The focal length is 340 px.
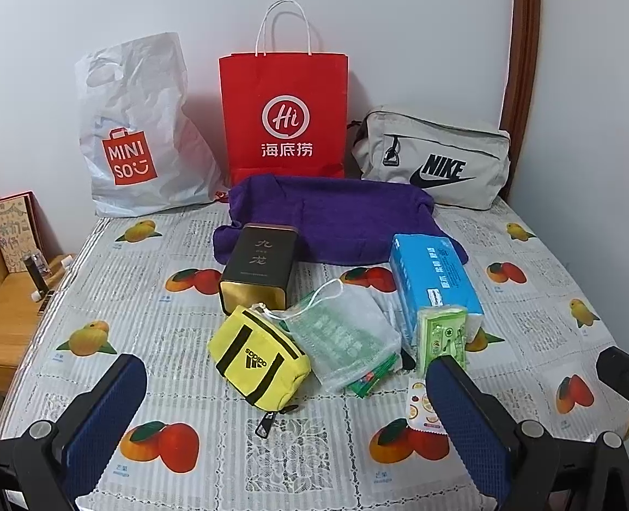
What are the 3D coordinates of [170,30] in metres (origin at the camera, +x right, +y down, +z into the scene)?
(-0.282, -0.464, 0.525)

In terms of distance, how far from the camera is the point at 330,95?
1.813ft

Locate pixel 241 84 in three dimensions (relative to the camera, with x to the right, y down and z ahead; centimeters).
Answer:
(-12.4, -30.3, 52.5)

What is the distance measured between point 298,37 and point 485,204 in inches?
20.85

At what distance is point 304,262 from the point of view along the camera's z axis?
1.617 feet

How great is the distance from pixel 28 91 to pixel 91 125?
348mm

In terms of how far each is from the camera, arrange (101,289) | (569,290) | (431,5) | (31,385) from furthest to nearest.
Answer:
(431,5), (569,290), (101,289), (31,385)

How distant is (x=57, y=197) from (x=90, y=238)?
0.314 metres

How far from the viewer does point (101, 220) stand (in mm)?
565

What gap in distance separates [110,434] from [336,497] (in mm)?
246

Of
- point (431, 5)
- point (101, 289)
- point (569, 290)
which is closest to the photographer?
point (101, 289)

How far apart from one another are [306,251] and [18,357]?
639 mm

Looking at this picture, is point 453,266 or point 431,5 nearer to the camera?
point 453,266

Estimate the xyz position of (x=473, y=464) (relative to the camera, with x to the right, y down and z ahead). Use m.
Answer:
(0.045, 0.057, 0.071)

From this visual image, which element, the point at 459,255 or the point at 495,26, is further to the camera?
the point at 495,26

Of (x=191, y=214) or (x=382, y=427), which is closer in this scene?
(x=382, y=427)

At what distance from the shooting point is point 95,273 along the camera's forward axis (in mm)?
445

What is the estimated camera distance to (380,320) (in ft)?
1.125

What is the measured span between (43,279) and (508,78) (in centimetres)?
131.7

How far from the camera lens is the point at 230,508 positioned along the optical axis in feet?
0.729

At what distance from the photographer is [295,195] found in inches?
24.97

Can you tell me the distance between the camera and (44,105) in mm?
531

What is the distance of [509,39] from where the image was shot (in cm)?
63.0
